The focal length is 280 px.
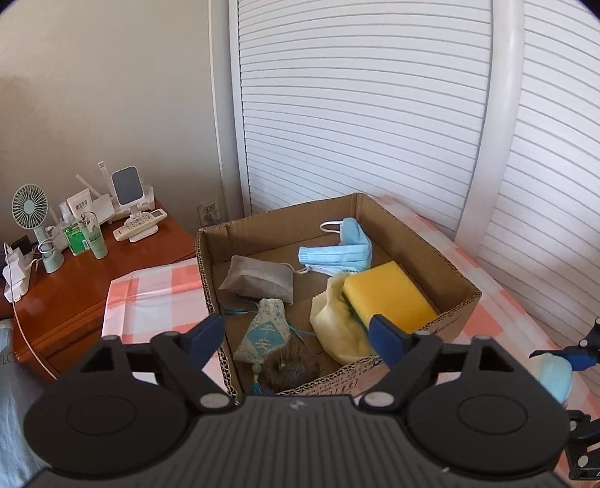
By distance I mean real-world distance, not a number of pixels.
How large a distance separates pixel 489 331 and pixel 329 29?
0.629 meters

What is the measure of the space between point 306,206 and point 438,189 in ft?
0.884

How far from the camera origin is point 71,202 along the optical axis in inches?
16.30

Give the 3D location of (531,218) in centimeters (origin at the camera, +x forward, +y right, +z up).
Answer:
(32.3, 36.6, 5.2)

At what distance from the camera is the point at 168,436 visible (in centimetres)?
4.5

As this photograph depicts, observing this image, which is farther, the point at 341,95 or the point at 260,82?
the point at 260,82

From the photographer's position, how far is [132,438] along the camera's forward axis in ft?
0.138

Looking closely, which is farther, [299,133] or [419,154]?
[299,133]

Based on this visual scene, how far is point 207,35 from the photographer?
648 mm

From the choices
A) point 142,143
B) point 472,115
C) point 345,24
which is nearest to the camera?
point 472,115

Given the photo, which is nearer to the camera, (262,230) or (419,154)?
(262,230)

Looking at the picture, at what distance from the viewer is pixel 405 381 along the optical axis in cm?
6.6

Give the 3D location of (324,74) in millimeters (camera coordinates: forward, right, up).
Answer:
(537, 58, 397)

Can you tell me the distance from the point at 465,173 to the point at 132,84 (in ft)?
2.799

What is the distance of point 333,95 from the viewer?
0.550m

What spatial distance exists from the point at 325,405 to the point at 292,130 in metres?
0.727

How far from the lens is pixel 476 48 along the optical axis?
0.286 metres

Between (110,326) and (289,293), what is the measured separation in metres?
0.249

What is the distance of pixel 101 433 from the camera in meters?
0.041

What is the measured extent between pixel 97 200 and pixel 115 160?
0.135 meters

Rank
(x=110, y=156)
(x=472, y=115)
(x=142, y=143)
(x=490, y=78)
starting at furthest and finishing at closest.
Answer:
(x=142, y=143) > (x=110, y=156) > (x=472, y=115) > (x=490, y=78)

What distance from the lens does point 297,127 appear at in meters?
0.676

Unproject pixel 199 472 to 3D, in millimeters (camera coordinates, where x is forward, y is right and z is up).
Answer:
(37, -18, -41)
